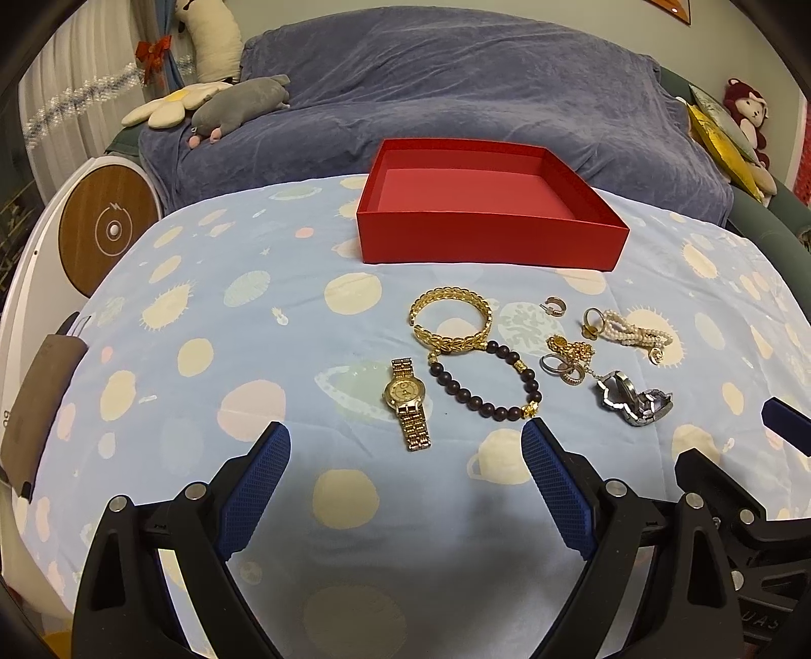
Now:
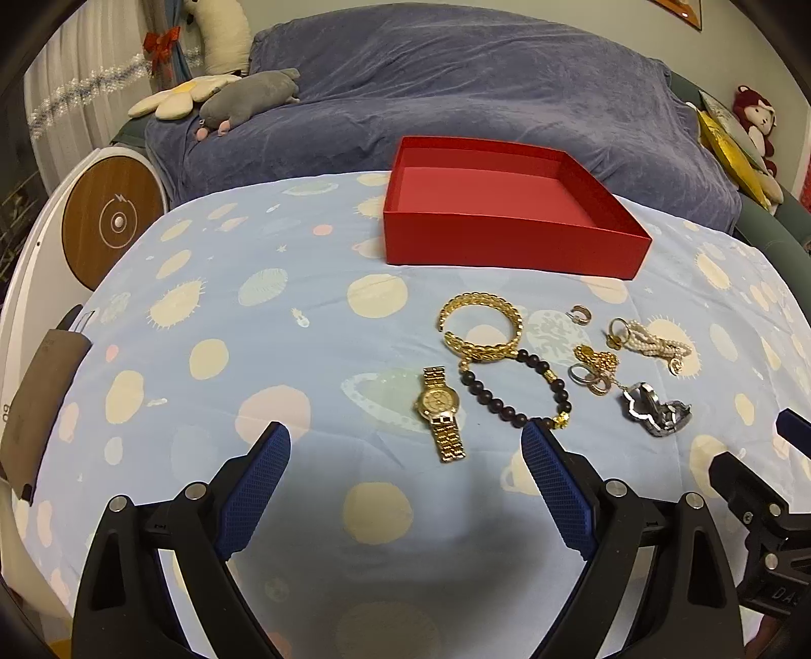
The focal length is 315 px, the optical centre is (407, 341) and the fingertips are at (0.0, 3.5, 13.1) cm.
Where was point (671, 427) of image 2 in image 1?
[650, 416]
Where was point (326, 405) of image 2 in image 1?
[300, 397]
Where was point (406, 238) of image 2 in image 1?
[381, 237]
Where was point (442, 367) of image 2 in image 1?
[409, 358]
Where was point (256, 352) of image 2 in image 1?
[239, 349]
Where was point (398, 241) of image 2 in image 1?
[373, 240]
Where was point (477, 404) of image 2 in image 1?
[445, 394]
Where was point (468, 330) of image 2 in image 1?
[439, 323]
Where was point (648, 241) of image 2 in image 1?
[626, 231]
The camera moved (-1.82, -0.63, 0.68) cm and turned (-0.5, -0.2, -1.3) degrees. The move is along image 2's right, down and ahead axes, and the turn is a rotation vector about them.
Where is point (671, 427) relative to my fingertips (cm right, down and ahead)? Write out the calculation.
Same point in image 1: (650, 416)
Lens distortion: too large to triangulate
Estimated depth ≈ 14.7 cm
Right of the camera ≈ 17.5 cm
Down from the camera ≈ 5.7 cm
From the fingertips = (right, down, depth) - fingertips = (17.5, 5.7, 14.7) - (0.0, 3.5, 13.1) = (17.5, 2.2, 1.6) cm
Is that point where the fingertips would close? no
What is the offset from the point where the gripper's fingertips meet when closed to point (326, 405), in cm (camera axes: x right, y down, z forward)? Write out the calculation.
Same point in image 1: (300, 397)
Lens distortion: too large to triangulate
Estimated depth ≈ 17.7 cm
Right of the camera ≈ -4.7 cm
Down from the camera ≈ 3.8 cm
From the fingertips = (right, down, depth) - fingertips = (-4.7, 3.8, 17.7) - (0.0, 3.5, 13.1) = (-4.7, 0.3, 4.6) cm
Is that point where the fingertips would close? no
